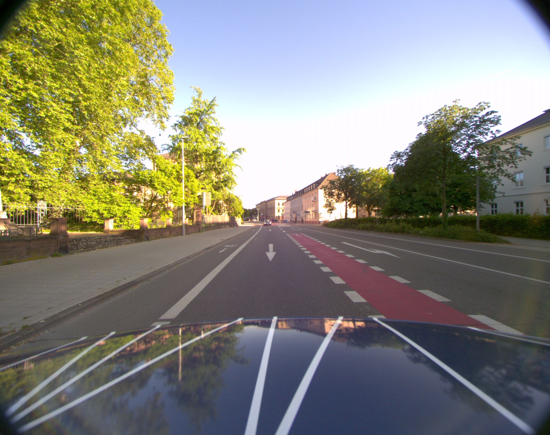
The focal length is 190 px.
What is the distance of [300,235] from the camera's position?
58.6 feet

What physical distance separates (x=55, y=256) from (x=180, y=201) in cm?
892

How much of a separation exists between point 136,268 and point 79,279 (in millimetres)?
1393

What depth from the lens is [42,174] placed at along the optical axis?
65.4ft

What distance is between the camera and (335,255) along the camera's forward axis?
846 centimetres

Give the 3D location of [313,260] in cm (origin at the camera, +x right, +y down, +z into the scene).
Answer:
(152, 168, 751)

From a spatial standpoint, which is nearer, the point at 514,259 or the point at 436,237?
the point at 514,259

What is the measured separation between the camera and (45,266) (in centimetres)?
641

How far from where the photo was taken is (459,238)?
42.5ft

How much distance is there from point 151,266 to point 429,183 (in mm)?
20491

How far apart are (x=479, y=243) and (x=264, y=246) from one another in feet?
45.1

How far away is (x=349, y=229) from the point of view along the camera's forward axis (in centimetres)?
2870

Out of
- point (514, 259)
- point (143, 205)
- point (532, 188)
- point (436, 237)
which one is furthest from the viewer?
point (532, 188)

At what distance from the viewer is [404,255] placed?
8.23 metres

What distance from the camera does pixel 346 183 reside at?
3124cm

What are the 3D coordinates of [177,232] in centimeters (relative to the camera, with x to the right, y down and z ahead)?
(-827, 131, 1650)

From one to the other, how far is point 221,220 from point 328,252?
2370 centimetres

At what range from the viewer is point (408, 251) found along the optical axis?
9221 mm

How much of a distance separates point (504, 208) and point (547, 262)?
1266 inches

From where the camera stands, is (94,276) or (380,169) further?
(380,169)

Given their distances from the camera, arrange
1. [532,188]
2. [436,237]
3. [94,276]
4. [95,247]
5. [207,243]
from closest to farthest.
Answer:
[94,276]
[95,247]
[207,243]
[436,237]
[532,188]

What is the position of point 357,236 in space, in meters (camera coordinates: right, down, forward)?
(7.22, 1.69, 16.89)

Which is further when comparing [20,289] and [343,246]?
[343,246]
